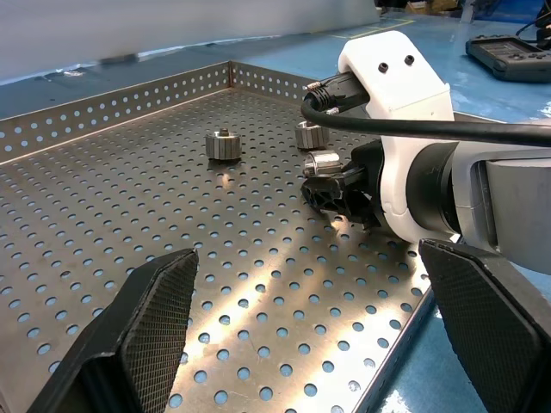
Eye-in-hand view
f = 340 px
Do you think the surface at column 166, row 150 or the surface at column 374, row 50 is closer to the camera?
A. the surface at column 166, row 150 B. the surface at column 374, row 50
B.
closer to camera: the surface at column 481, row 52 or the surface at column 88, row 126?
A. the surface at column 88, row 126 B. the surface at column 481, row 52
A.
i need the depth for the surface at column 362, row 385
A. 16 cm B. 10 cm
A.
Judging by depth only, is the surface at column 352, row 178 nearer to the viewer than the surface at column 472, row 332?
A. No B. Yes
A.
